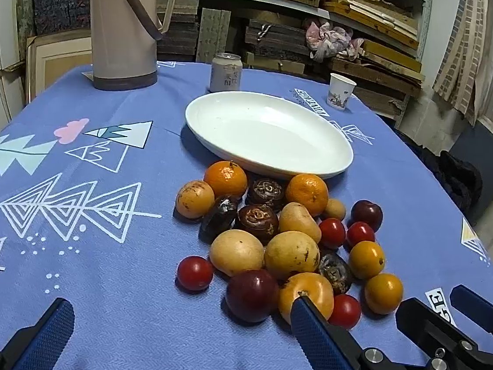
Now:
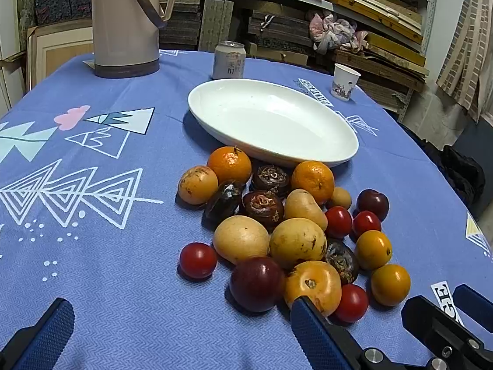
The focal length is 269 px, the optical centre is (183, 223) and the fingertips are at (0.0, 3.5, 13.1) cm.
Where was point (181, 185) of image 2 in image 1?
[178, 199]
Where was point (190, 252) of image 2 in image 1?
[187, 265]
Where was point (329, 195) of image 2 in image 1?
[323, 207]
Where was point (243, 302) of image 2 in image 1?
[238, 313]
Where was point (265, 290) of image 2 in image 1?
[260, 301]
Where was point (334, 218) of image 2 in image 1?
[328, 229]
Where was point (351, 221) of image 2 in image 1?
[344, 232]
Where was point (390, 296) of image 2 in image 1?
[384, 304]
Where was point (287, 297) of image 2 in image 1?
[281, 307]
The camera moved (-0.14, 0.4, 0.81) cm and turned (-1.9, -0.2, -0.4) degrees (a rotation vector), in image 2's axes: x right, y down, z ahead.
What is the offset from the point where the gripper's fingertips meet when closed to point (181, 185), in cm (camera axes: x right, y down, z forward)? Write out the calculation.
Match in image 1: (178, 199)
Lens distortion: small
With the camera's turn undone = (178, 199) rotated by (1.9, 0.2, 0.4) degrees = (179, 190)
Disparity in y = 190 − 185 = 5 px, too small to triangulate
Depth by eye ≈ 24.3 cm
Right of the camera = (x − centre x) × depth / focal length = (181 − 183) × 24.3 / 269 = -0.2 cm
Down from the camera = (y − centre y) × depth / focal length = (185 − 223) × 24.3 / 269 = -3.4 cm
Offset = (right, down, depth) − fingertips = (-0.2, -3.4, 24.3) − (0.0, 3.5, 13.1) = (-0.2, -6.9, 11.2) cm
Between the fingers? no
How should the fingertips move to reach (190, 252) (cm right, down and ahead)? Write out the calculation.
Match in image 1: (187, 265)
Lens distortion: small
With the camera's turn undone = (187, 265) rotated by (1.9, 0.2, 0.4) degrees = (188, 256)
Disparity in y = 256 − 252 = 4 px, too small to triangulate
Depth by eye ≈ 19.4 cm
Right of the camera = (x − centre x) × depth / focal length = (190 − 183) × 19.4 / 269 = 0.5 cm
Down from the camera = (y − centre y) × depth / focal length = (252 − 223) × 19.4 / 269 = 2.1 cm
Offset = (right, down, depth) − fingertips = (0.5, 2.1, 19.4) − (0.0, 3.5, 13.1) = (0.5, -1.4, 6.3) cm
Between the fingers? no
